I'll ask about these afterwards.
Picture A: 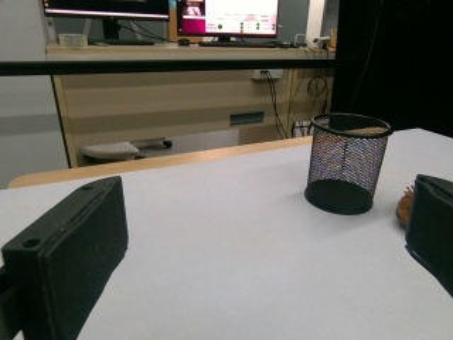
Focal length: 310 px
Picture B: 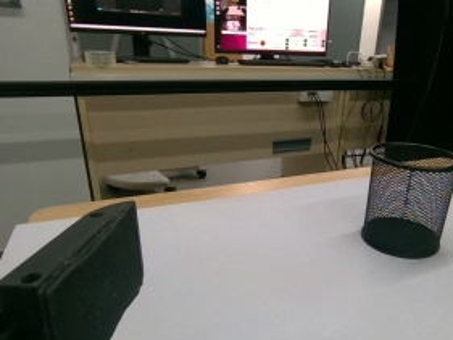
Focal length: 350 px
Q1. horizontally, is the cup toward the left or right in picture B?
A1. Right.

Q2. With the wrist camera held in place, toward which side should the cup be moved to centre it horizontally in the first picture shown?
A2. Left.

